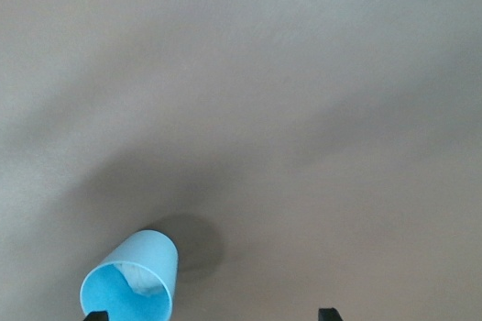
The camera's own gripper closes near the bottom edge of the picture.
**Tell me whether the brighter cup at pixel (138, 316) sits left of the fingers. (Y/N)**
Y

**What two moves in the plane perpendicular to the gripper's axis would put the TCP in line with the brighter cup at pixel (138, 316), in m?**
0.075 m left, then 0.071 m down

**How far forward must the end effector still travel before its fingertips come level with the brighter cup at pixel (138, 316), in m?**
0.136 m

